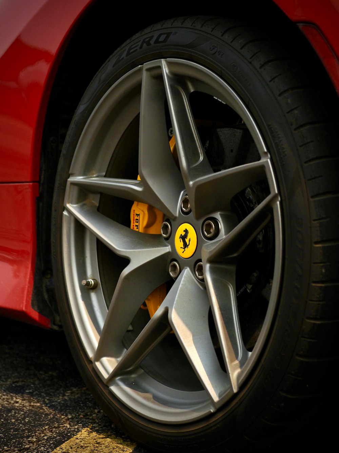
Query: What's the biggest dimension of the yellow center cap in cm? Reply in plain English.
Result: Around 4.8cm, longest side.
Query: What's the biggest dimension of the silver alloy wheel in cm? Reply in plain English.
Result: Around 51.5cm, longest side.
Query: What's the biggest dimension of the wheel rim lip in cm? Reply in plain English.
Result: Around 52.7cm, longest side.
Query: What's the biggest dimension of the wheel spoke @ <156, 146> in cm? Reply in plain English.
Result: Around 22.2cm, longest side.
